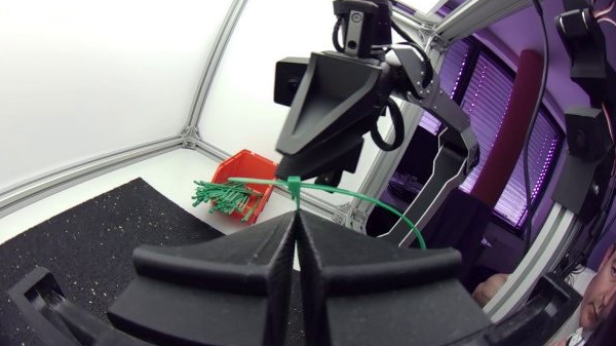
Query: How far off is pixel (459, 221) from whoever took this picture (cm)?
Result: Approx. 93.0 cm.
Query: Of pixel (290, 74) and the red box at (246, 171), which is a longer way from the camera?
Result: The red box at (246, 171).
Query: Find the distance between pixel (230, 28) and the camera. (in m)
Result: Approx. 0.707 m.
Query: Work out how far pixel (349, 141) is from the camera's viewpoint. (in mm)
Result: Approx. 156 mm.
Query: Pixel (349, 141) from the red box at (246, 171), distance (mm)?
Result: Approx. 631 mm.
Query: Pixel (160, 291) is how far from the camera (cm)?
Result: Approx. 3.5 cm.
